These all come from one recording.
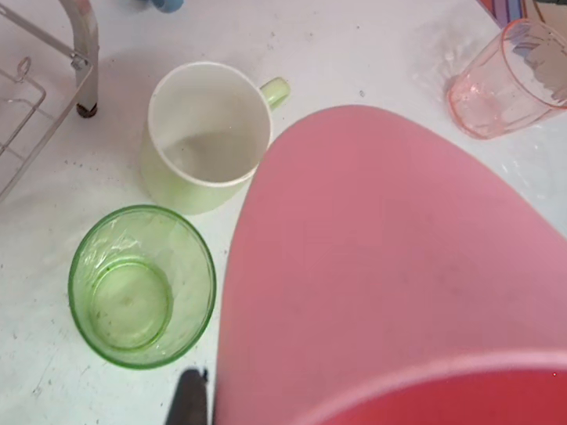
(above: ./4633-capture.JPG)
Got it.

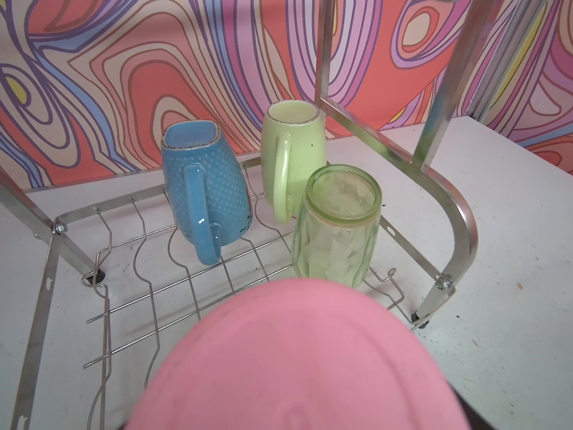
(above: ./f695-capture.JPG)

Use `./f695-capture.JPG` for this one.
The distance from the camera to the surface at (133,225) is 369 millimetres.
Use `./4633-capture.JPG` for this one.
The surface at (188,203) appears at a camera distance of 346 millimetres.
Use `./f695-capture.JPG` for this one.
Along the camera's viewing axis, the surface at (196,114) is 453 millimetres out.
